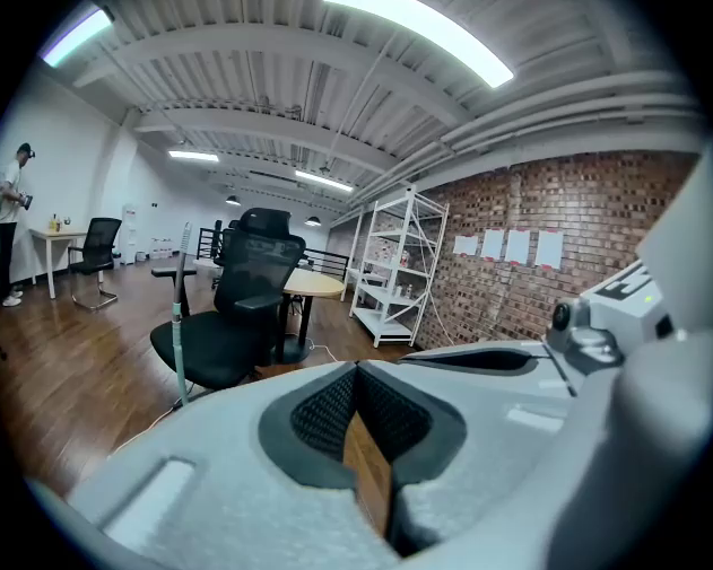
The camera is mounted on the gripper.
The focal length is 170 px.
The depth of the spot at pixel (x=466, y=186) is 5.6 ft.
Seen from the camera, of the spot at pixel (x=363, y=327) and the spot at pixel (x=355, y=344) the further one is the spot at pixel (x=363, y=327).
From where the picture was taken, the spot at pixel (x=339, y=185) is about 10.2 ft away.
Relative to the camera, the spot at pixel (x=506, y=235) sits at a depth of 4.1 ft.
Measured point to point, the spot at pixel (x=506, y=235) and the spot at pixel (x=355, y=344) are 6.5 ft apart.
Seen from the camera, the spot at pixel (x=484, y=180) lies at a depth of 4.8 ft.
